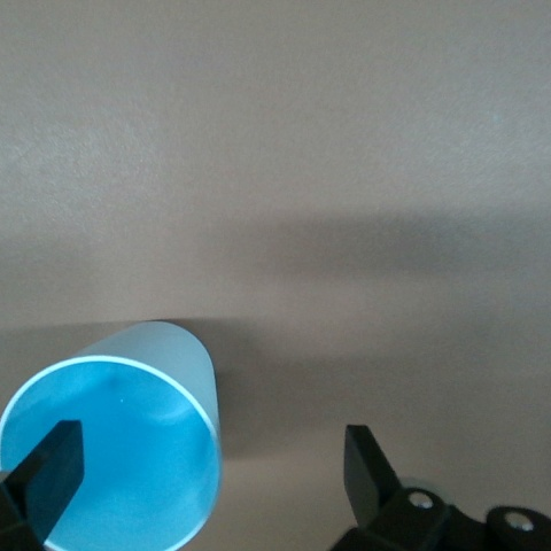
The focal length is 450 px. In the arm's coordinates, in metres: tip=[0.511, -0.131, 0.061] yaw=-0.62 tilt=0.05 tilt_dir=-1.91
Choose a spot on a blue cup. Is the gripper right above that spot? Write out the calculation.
Blue cup: at (140, 387)
Where the gripper would land: (214, 448)
Error right in the image ≈ -0.041 m
Error up in the image ≈ -0.001 m
Image right, in the arm's axes = (cos(yaw), sin(yaw)) = (cos(-0.62), sin(-0.62)) = (0.814, -0.581)
Image up, in the arm's axes = (-sin(yaw), cos(yaw)) = (0.581, 0.814)
Move = error right · image right + error up · image up = -0.041 · (0.814, -0.581) + (-0.001) · (0.581, 0.814) = (-0.034, 0.023) m
Target = tip + move = (0.511, -0.131) + (-0.034, 0.023) = (0.477, -0.108) m
Length of the move = √((-0.034)² + 0.023²) = 0.041 m
Lined up (within 0.02 m)? 0.041 ≥ 0.02, so no
